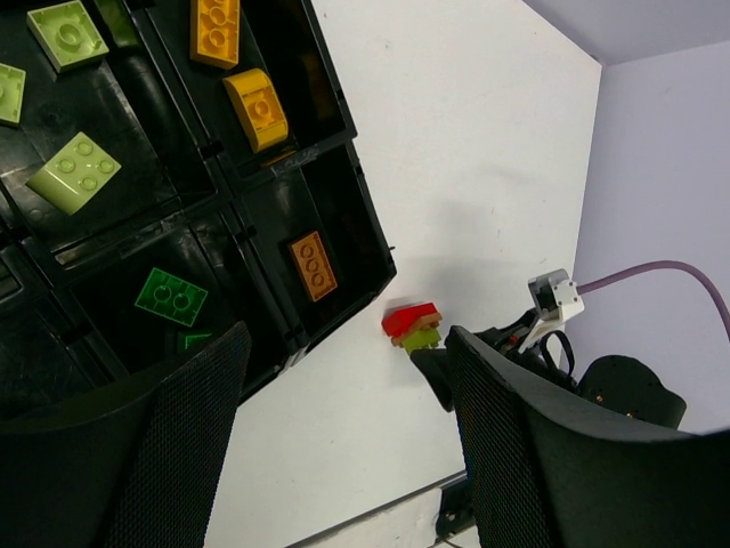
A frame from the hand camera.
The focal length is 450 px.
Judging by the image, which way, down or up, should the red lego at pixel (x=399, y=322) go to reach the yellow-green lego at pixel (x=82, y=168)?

up

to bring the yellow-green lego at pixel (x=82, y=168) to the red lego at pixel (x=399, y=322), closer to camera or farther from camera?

farther

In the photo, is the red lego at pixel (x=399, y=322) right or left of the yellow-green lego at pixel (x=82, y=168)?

right

